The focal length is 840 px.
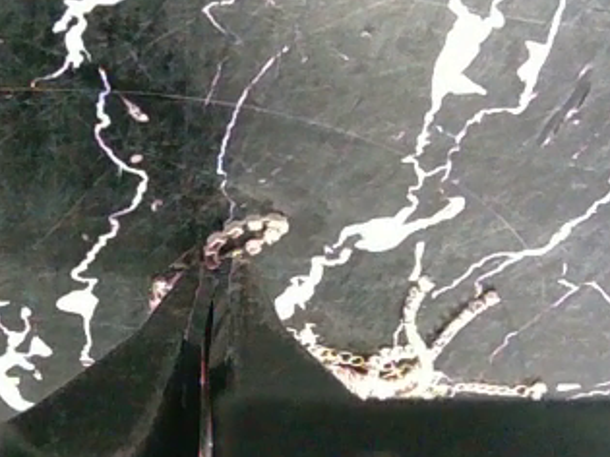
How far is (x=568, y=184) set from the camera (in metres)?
0.155

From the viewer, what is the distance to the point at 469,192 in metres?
0.151

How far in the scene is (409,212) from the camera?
15.1 centimetres

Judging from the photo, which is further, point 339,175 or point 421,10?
point 339,175

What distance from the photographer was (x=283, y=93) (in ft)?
0.410

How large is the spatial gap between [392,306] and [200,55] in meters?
0.076

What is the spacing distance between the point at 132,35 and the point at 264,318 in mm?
42

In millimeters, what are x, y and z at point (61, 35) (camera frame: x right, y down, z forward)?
(-33, -26, 110)

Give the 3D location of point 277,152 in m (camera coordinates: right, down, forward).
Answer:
(-0.005, -0.012, 0.134)

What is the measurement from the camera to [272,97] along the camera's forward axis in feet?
0.412

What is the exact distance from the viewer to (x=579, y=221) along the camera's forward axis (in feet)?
0.537

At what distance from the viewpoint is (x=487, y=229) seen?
16.0 cm

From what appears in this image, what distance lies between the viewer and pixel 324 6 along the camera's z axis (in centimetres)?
11.5

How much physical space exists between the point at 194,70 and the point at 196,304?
0.034 metres

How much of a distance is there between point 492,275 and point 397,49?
0.065 meters

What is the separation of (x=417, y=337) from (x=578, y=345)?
0.043 meters

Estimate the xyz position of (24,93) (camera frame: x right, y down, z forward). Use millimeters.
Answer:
(-40, -19, 115)

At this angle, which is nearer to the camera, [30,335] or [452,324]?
[30,335]

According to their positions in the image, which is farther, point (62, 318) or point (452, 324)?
point (452, 324)

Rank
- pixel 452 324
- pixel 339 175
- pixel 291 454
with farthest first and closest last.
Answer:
1. pixel 452 324
2. pixel 339 175
3. pixel 291 454

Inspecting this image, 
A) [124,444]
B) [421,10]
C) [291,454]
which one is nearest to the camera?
[291,454]

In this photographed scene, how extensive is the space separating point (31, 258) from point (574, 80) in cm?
9.4

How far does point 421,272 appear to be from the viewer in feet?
0.543
